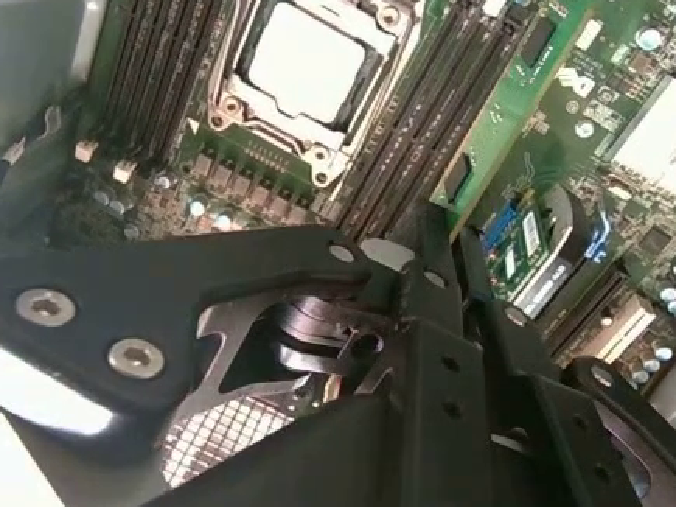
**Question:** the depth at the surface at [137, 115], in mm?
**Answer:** 309 millimeters

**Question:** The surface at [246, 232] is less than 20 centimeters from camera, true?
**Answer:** Yes

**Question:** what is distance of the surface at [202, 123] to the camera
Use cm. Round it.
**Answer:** 31 centimeters

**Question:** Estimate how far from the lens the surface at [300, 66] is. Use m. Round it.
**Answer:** 0.27 meters

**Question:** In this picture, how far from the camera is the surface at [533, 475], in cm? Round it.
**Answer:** 9 centimeters

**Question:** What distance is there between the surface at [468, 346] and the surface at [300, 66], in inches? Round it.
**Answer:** 8 inches

